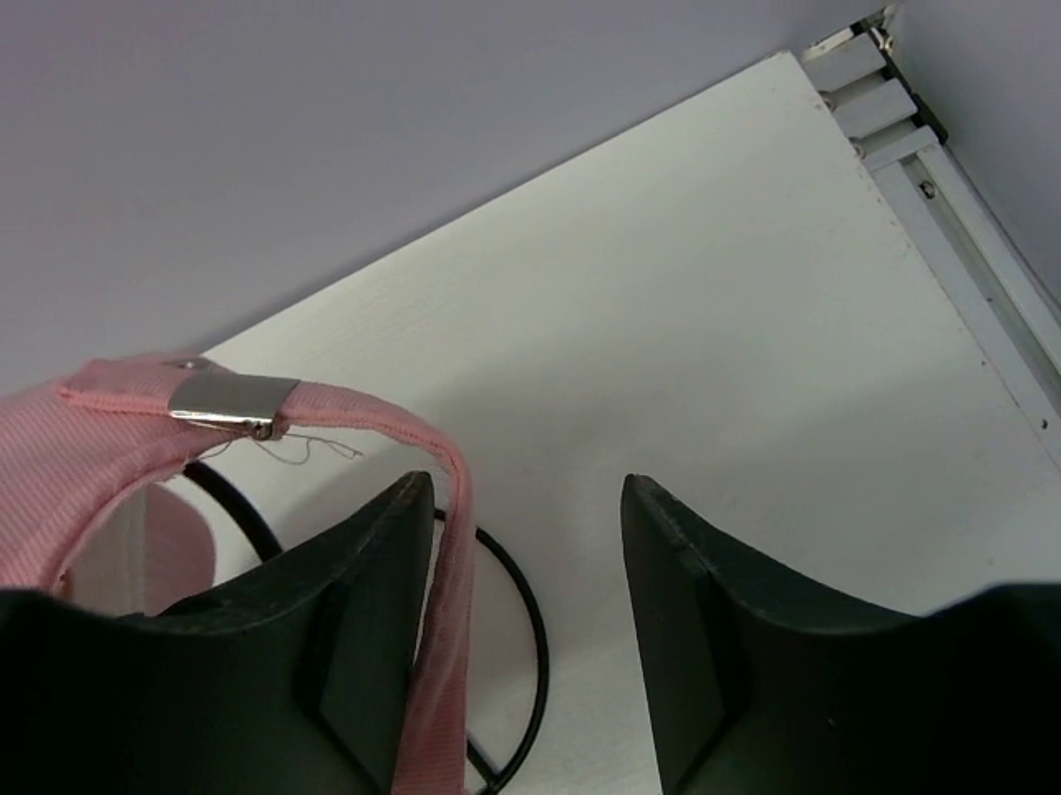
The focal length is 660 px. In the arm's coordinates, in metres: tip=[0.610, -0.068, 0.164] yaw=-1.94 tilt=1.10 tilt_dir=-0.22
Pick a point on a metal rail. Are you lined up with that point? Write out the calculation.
Metal rail: at (945, 183)
Where the gripper would land if lowered straight down: (618, 507)
Offset right in the image: about 0.156 m
Offset up in the image: about 0.151 m
Image right, in the arm's axes = (cos(yaw), sin(yaw)) = (cos(-1.94), sin(-1.94)) = (-0.361, -0.933)
Image up, in the arm's axes = (-sin(yaw), cos(yaw)) = (0.933, -0.361)
Move = offset right * image right + offset up * image up = 0.156 * (-0.361, -0.933) + 0.151 * (0.933, -0.361) = (0.085, -0.200) m
New position = tip + move = (0.610, -0.068) + (0.085, -0.200) = (0.695, -0.268) m
Length of the move = sqrt(0.085^2 + (-0.200)^2) = 0.217 m
Lined up (within 0.02 m)? 0.217 >= 0.02, so no
